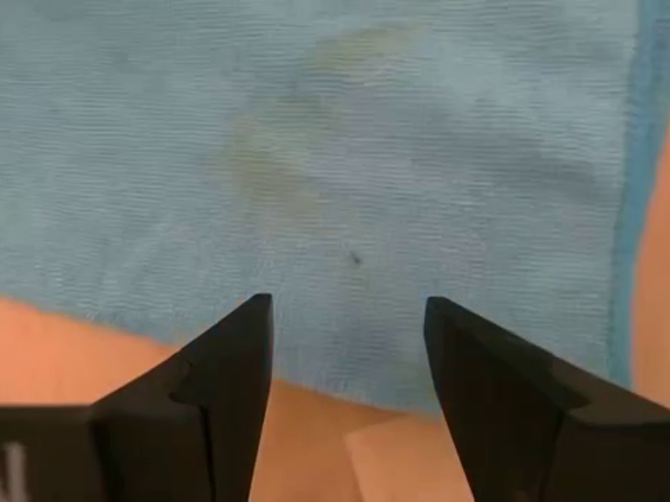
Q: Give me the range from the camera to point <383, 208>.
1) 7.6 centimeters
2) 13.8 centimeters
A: 2
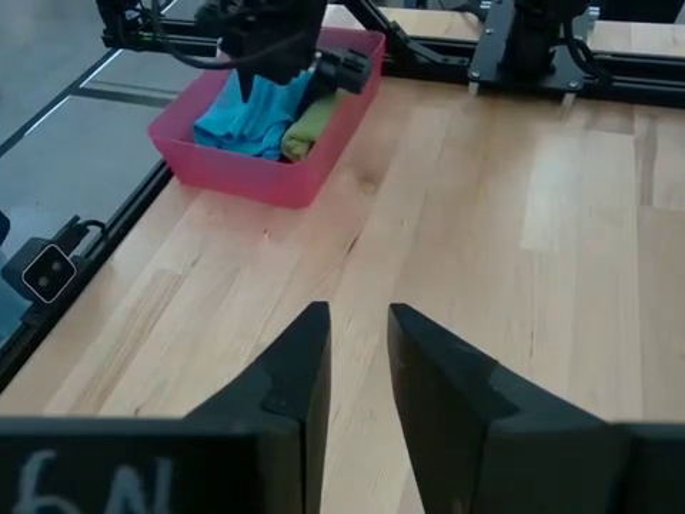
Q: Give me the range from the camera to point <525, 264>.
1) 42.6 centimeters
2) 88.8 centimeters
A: 1
